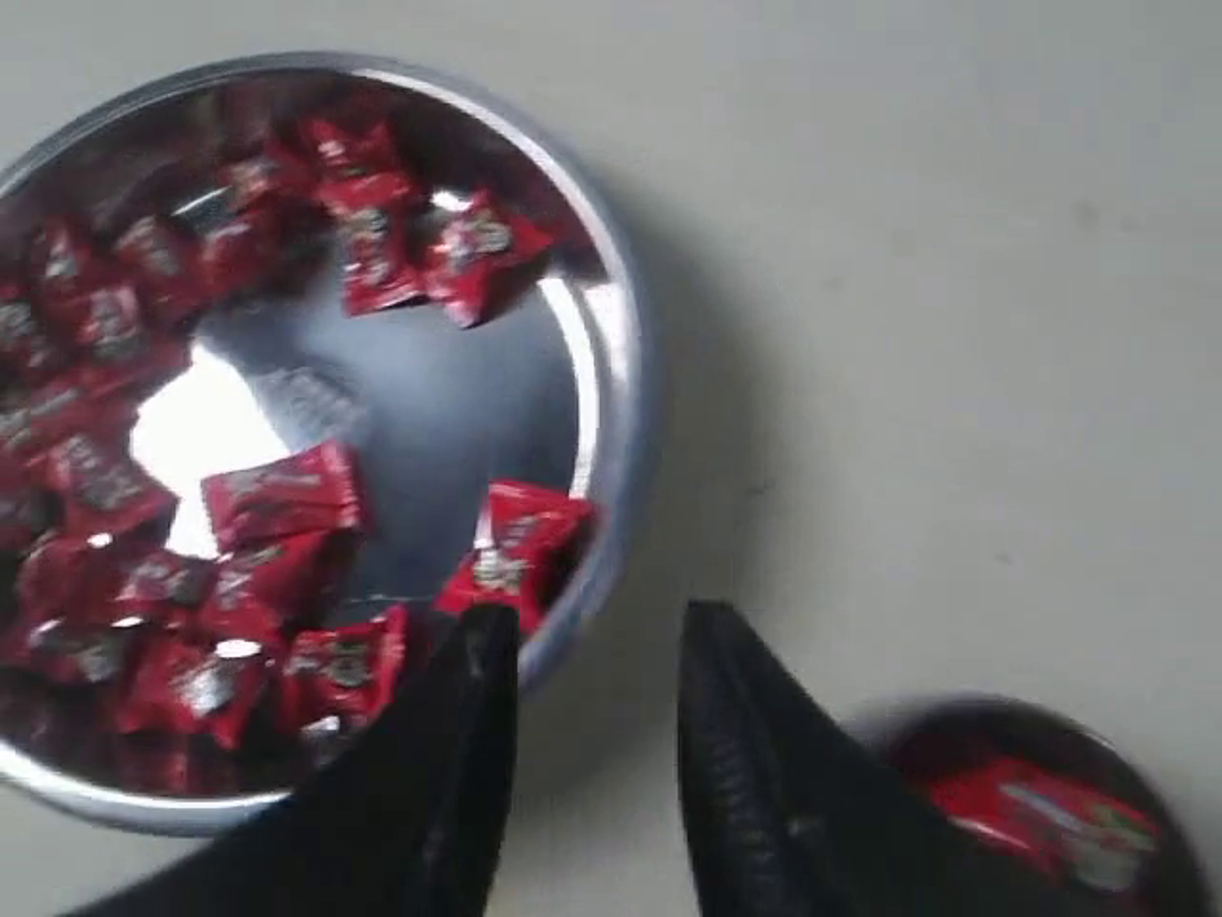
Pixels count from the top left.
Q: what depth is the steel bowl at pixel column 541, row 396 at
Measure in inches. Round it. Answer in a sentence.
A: The distance from the camera to the steel bowl at pixel column 541, row 396 is 12in.
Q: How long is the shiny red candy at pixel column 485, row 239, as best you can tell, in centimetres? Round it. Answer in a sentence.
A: Based on the photo, the length of the shiny red candy at pixel column 485, row 239 is estimated at 4cm.
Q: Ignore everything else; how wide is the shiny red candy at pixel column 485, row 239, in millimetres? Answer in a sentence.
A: A gripper closing on the shiny red candy at pixel column 485, row 239 needs an opening of about 25mm.
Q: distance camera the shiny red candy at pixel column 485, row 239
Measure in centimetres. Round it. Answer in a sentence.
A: The shiny red candy at pixel column 485, row 239 appears at a camera distance of 30cm.
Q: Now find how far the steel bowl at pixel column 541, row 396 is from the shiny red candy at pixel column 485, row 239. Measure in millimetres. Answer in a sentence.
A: A straight line from the shiny red candy at pixel column 485, row 239 to the steel bowl at pixel column 541, row 396 would be 53mm long.
